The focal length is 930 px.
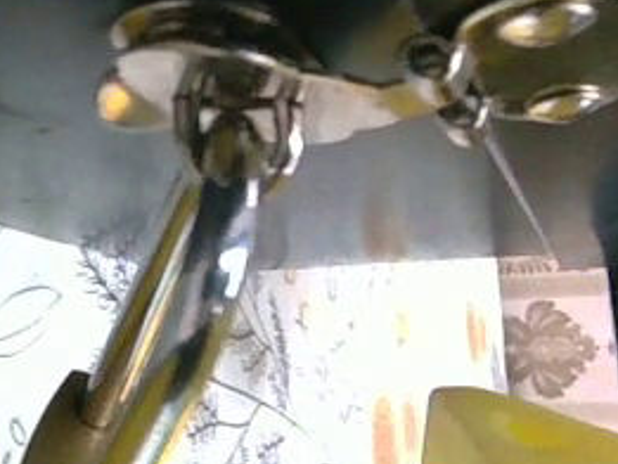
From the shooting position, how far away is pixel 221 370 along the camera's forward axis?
0.662ft

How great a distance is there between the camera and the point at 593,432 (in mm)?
86

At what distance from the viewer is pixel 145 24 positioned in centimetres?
5.9

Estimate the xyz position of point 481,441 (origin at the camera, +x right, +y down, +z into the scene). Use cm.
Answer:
(1.4, 1.7, 8.3)

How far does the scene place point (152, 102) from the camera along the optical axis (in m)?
0.065

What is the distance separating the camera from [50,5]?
2.31 inches

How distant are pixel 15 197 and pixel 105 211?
0.045ft

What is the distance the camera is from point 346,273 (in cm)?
30.2

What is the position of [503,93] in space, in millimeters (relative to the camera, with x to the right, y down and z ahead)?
(14, -10, 69)

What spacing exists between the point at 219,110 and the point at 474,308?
20.04 inches

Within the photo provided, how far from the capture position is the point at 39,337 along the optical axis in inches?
5.39

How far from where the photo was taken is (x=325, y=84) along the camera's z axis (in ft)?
0.217

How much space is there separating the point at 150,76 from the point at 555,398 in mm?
680

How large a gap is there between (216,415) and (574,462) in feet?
0.410

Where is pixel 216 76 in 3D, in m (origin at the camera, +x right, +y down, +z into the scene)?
(-0.006, -0.010, 0.060)

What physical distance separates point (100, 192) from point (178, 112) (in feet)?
0.173

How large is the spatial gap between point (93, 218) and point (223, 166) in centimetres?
7.0

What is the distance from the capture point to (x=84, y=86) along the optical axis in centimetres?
7.3
